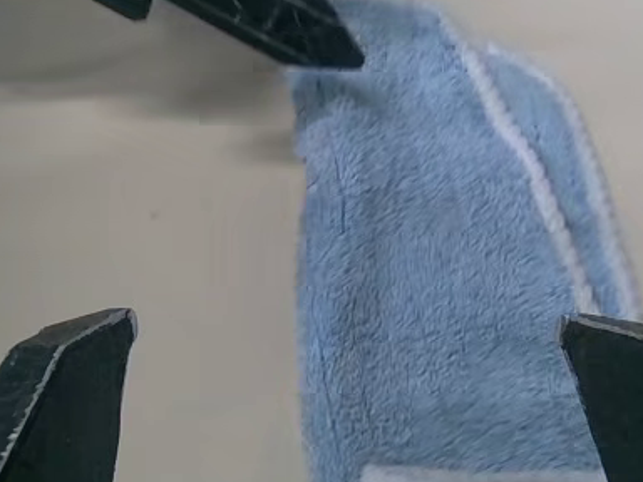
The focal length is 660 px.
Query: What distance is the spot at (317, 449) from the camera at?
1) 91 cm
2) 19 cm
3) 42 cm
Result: 2)
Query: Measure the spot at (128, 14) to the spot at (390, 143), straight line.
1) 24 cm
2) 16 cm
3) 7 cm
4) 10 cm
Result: 4)
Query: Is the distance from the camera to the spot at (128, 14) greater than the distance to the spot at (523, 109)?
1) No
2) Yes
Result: 1)
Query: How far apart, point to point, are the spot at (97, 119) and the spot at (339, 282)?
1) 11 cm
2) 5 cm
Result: 1)
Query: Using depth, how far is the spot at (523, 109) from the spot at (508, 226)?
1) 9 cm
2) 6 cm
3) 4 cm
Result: 2)
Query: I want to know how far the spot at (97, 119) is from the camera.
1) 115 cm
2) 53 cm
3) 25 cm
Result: 3)
